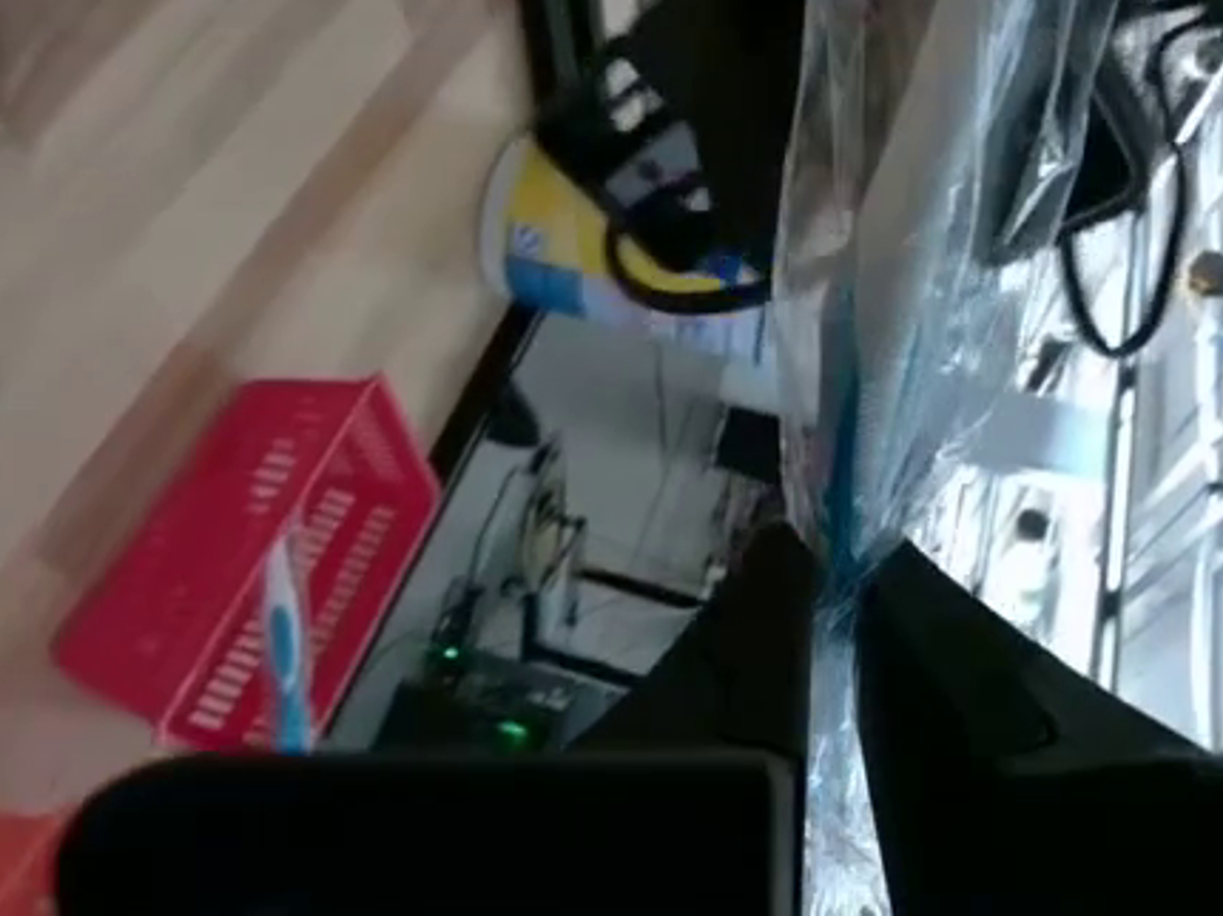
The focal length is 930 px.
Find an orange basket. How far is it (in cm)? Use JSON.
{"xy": [308, 473], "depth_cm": 34.5}
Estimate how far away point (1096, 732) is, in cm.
6.0
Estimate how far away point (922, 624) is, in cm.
7.8
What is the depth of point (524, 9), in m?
0.529
